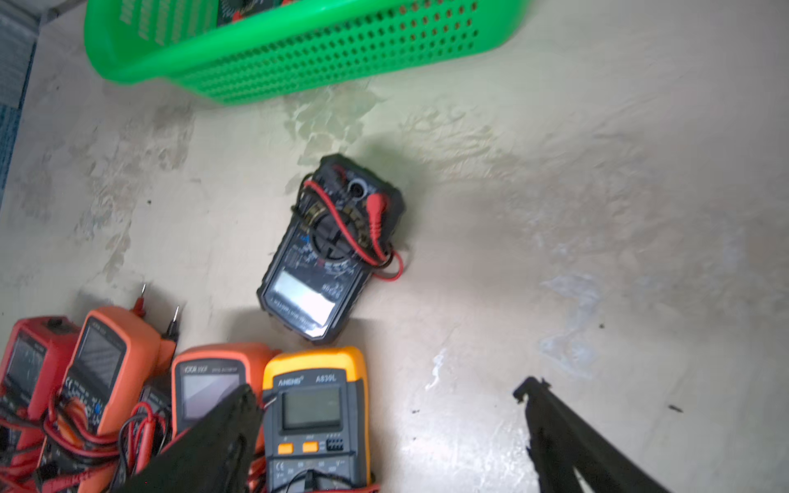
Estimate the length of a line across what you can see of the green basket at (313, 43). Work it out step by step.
True span ~ 31.2 cm
Edge pixels: (86, 52), (481, 52)
Span in the image = 481 - 86 = 395 px
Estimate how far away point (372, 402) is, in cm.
20.9
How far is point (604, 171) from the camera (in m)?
0.181
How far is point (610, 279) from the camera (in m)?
0.172
